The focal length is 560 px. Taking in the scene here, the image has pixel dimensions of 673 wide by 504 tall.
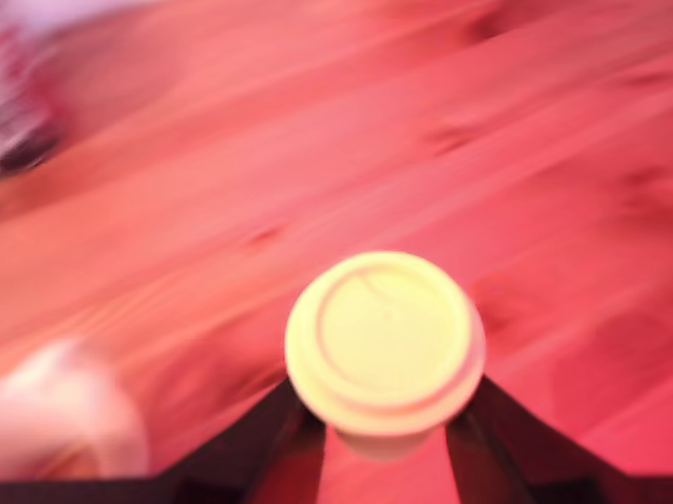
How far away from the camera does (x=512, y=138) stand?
369 mm

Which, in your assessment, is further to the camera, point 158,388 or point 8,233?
point 8,233

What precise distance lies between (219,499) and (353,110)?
1.188 feet

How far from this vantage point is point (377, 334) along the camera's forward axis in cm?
10.0

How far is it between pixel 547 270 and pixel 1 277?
0.305 metres

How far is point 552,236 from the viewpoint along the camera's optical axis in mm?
314

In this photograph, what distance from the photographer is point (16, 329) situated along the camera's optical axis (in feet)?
1.009

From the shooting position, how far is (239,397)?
10.67 inches

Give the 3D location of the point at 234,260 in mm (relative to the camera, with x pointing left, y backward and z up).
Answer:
(58, -325, -5)

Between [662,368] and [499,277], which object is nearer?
[662,368]

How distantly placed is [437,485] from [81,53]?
440 millimetres

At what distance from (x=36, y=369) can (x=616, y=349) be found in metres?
0.282

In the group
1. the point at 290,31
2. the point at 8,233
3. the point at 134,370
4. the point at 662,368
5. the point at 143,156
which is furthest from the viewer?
the point at 290,31

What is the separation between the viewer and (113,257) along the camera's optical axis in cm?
33.4

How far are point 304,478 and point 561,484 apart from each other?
51 millimetres

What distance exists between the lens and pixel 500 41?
1.451 feet

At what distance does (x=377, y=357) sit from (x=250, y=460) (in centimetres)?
2.8

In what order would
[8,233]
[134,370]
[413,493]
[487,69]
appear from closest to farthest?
[413,493] < [134,370] < [8,233] < [487,69]

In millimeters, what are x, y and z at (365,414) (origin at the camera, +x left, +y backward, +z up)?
(-5, -94, -27)

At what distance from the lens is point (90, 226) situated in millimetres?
351

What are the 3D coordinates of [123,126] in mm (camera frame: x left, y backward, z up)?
(153, -412, 90)

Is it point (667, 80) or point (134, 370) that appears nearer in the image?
point (134, 370)

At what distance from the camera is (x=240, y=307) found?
304 millimetres
